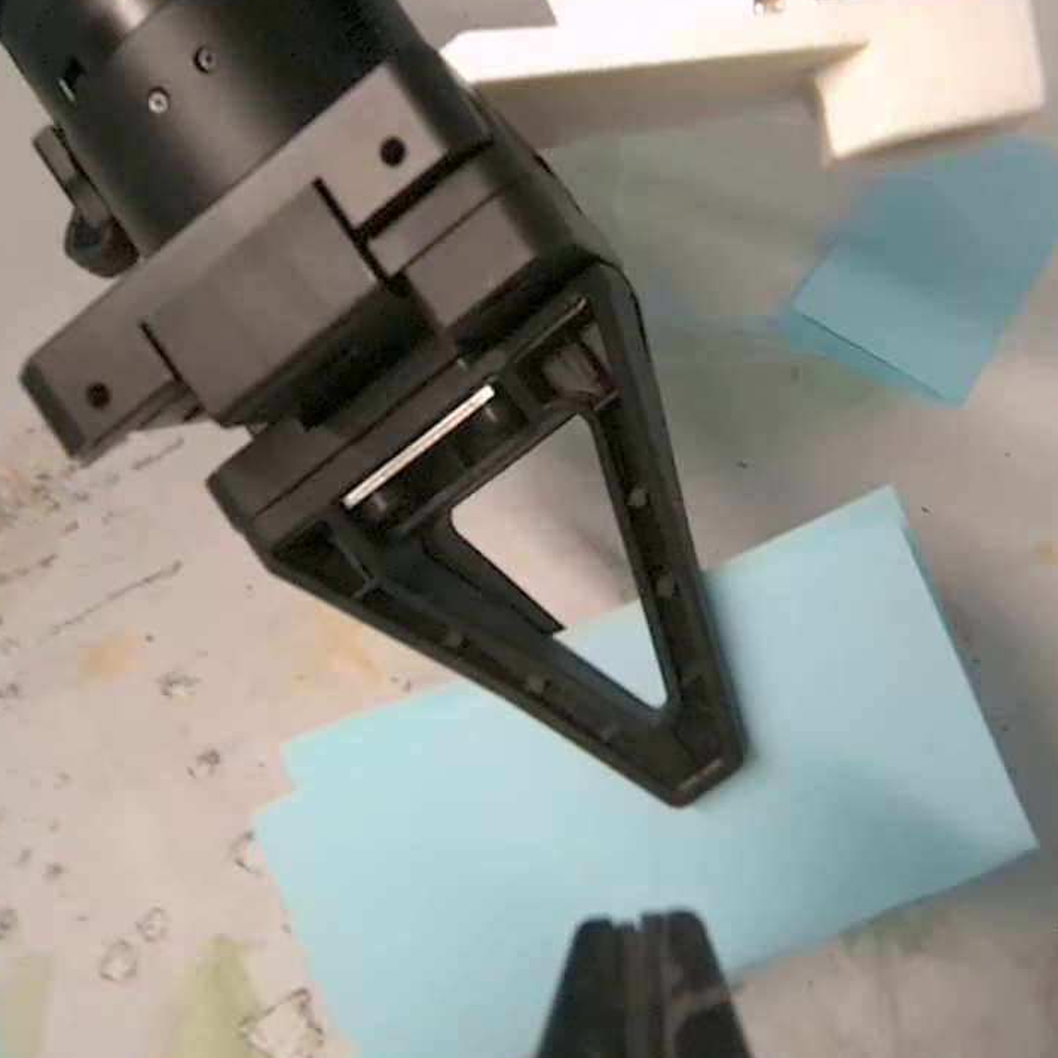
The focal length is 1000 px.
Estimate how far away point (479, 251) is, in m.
0.131
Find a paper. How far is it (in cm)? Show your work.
Pixel: (456, 837)
Edges: (303, 944), (961, 670)
Apparent span = √((961 - 303)² + (944 - 670)²) = 713 px
True span ≈ 11.8 cm
Depth = focal length × true span / apparent span = 1000 × 11.8 / 713 = 16.5 cm
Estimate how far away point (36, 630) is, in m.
0.273
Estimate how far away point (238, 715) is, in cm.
24.9
